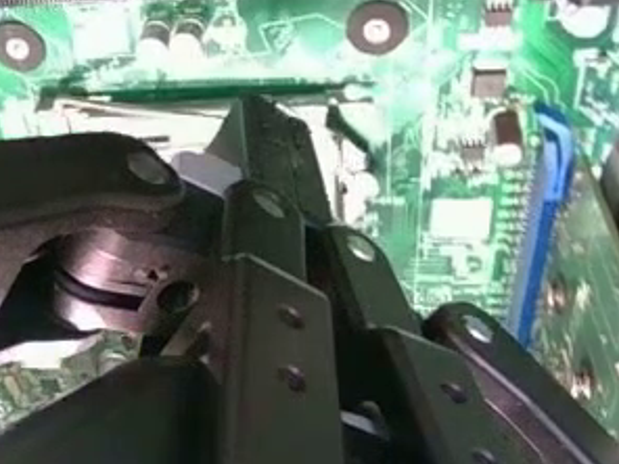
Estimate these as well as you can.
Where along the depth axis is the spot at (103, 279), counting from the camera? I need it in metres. 0.111 metres.
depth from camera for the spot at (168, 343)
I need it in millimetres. 107 millimetres from the camera.
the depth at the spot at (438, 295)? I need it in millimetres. Somewhere near 223 millimetres.
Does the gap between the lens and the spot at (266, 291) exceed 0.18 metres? no
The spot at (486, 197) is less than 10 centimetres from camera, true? no
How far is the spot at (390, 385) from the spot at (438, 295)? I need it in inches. Roughly 5.0 inches.
